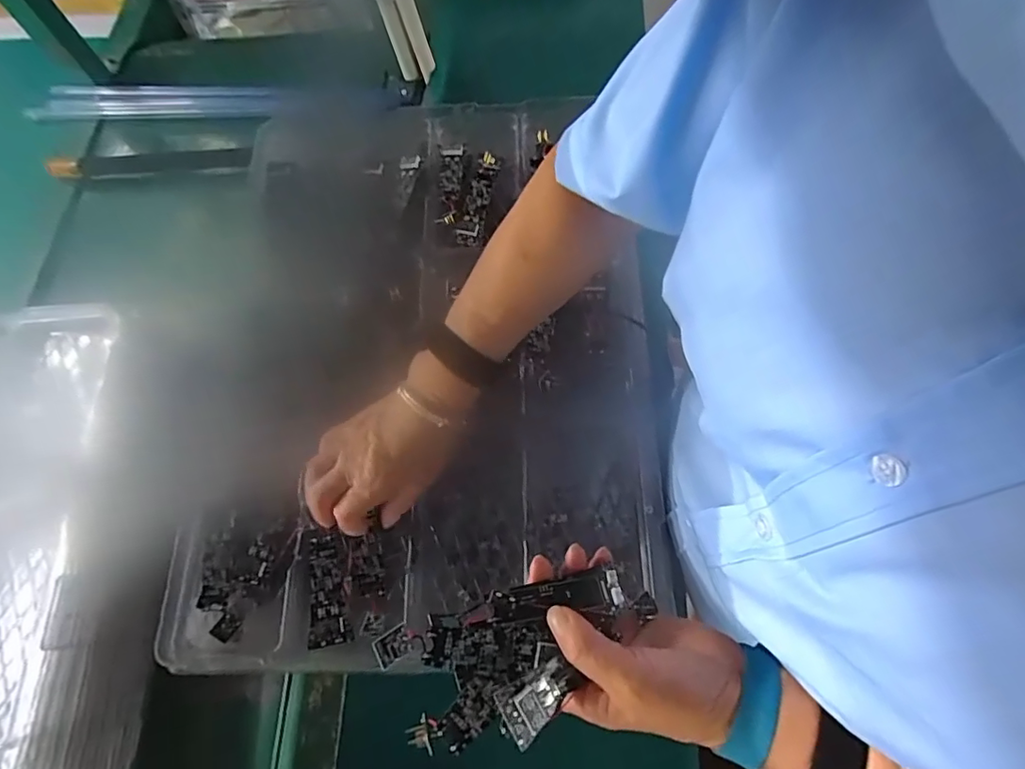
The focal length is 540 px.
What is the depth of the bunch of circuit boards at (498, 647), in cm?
31.1
